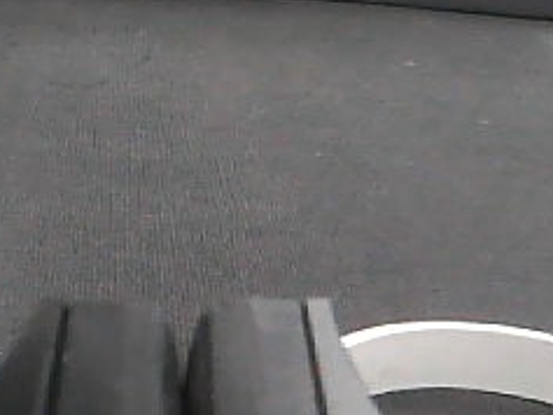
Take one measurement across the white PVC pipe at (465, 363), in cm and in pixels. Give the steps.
Physical span ≈ 2.6 cm
Endpoints: (464, 389), (467, 321)
Span in pixels = sqrt((467 - 464)^2 + (389 - 321)^2) = 68 px
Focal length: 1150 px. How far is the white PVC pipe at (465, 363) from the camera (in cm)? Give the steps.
Depth = focal length * physical span / span in pixels = 1150 * 2.6 / 68 = 44.0 cm
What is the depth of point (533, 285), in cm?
51.7
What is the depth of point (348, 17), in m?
0.930
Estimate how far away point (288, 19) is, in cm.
90.7
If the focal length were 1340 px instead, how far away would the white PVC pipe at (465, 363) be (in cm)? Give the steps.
Depth = focal length * physical span / span in pixels = 1340 * 2.6 / 68 = 51.2 cm
